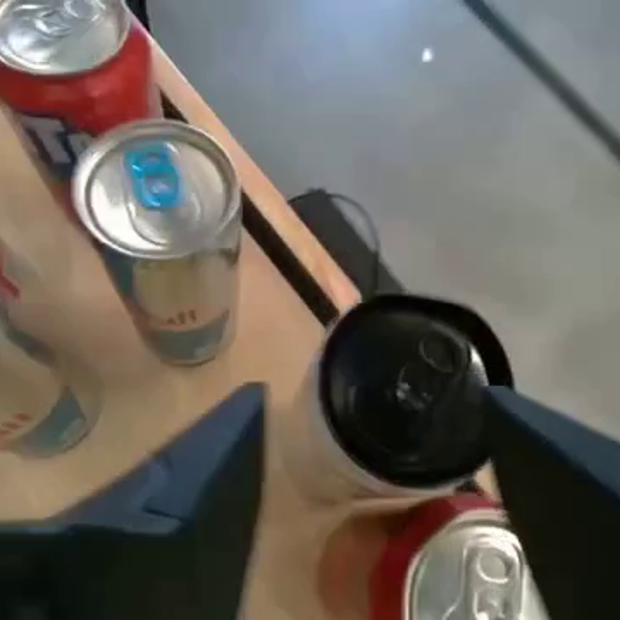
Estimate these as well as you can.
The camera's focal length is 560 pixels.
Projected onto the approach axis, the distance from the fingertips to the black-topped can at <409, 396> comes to 1.4 inches.
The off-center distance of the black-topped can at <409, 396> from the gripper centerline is 0.3 inches to the right.
